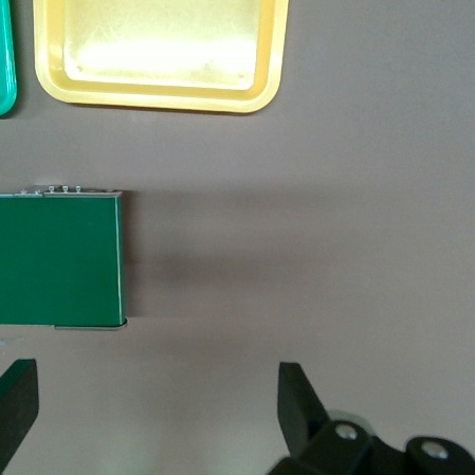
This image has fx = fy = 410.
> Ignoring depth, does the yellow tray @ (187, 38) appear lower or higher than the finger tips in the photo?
higher
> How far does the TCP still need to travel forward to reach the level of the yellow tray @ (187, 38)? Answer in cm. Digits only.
32.1
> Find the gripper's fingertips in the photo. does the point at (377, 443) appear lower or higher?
lower
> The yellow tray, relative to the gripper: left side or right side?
right
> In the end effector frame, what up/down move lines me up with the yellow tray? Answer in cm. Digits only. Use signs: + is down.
-23.0
